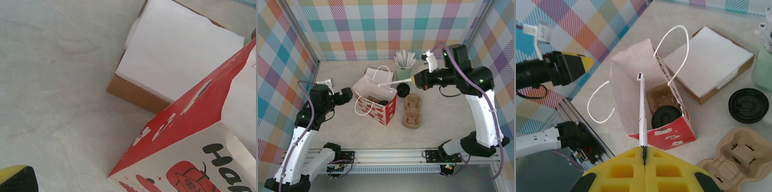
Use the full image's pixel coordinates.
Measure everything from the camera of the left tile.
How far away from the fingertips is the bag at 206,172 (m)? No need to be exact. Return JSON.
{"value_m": 0.08}

